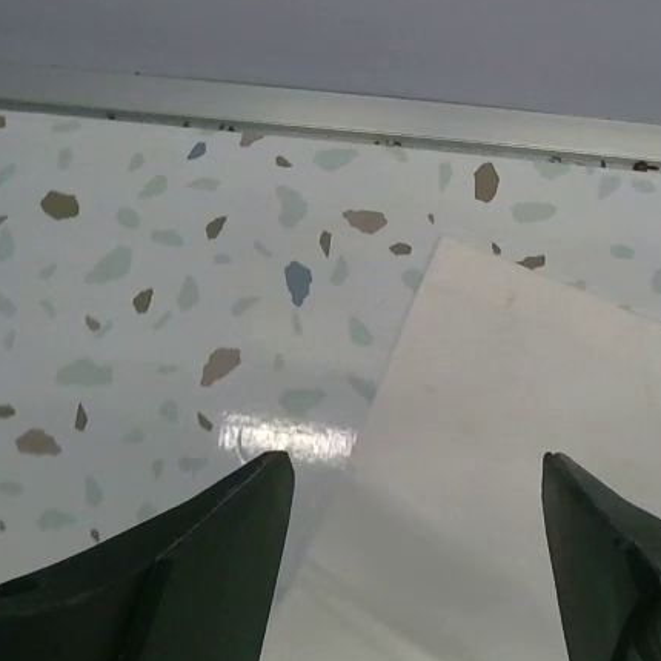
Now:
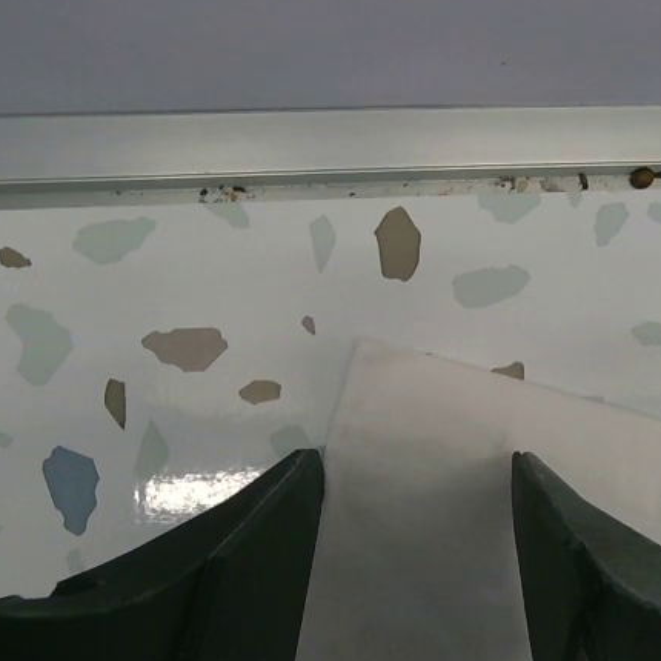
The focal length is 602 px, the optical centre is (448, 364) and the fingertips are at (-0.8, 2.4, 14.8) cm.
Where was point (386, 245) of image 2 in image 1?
[479, 181]
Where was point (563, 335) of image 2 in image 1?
[569, 245]
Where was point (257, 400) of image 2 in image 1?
[398, 253]
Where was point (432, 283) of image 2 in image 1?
[501, 206]
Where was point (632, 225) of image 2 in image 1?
[621, 190]
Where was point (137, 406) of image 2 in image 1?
[335, 246]
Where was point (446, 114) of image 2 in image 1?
[526, 114]
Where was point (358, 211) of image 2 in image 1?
[466, 161]
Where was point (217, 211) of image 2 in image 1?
[391, 151]
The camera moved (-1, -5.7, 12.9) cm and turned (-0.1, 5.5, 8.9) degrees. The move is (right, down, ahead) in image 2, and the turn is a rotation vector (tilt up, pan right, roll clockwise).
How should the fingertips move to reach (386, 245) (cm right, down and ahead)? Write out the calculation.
In image 1: (479, 181)
Lens distortion: small
With the camera's turn undone = (479, 181) rotated by (0.1, -5.5, -8.9) degrees = (393, 181)
Disparity in y = 181 - 245 = -64 px
Pixels from centre = 181 - 364 = -183 px
Depth = (focal length * move down - pixels from centre * move ahead) / disparity = (602 * (-5.7) - (-183) * 12.9) / (-64) = (-3431.4 - (-2360.7)) / (-64) = -1070.7 / (-64) = 16.7 cm
Right of the camera = (x - centre x) * depth / focal length = (386 - 448) * 16.7 / 602 = -1.7 cm
Down from the camera = (y - centre y) * depth / focal length = (245 - 364) * 16.7 / 602 = -3.3 cm
From the fingertips = (right, down, depth) - fingertips = (-1.7, -3.3, 16.7) - (-0.8, 2.4, 14.8) = (-0.9, -5.7, 1.9) cm
Is that point where the fingertips would close? no
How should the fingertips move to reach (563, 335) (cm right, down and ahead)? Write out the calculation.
In image 1: (569, 245)
Lens distortion: small
With the camera's turn undone = (569, 245) rotated by (0.1, -5.5, -8.9) degrees = (491, 233)
Disparity in y = 233 - 335 = -102 px
Pixels from centre = 233 - 364 = -131 px
Depth = (focal length * move down - pixels from centre * move ahead) / disparity = (602 * (-5.7) - (-131) * 12.9) / (-102) = (-3431.4 - (-1689.9)) / (-102) = -1741.5 / (-102) = 17.1 cm
Right of the camera = (x - centre x) * depth / focal length = (563 - 448) * 17.1 / 602 = 3.3 cm
Down from the camera = (y - centre y) * depth / focal length = (335 - 364) * 17.1 / 602 = -0.8 cm
From the fingertips = (right, down, depth) - fingertips = (3.3, -0.8, 17.1) - (-0.8, 2.4, 14.8) = (4.1, -3.2, 2.3) cm
Is that point where the fingertips would close? no
